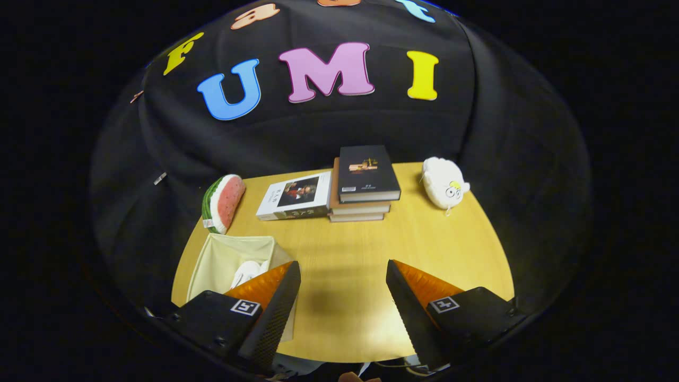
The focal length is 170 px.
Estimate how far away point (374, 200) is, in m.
0.474
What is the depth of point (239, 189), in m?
0.640
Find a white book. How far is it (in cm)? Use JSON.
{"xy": [295, 197], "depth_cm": 55.9}
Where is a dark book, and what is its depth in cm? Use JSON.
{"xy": [367, 172], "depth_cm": 52.2}
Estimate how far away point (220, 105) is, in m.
0.550
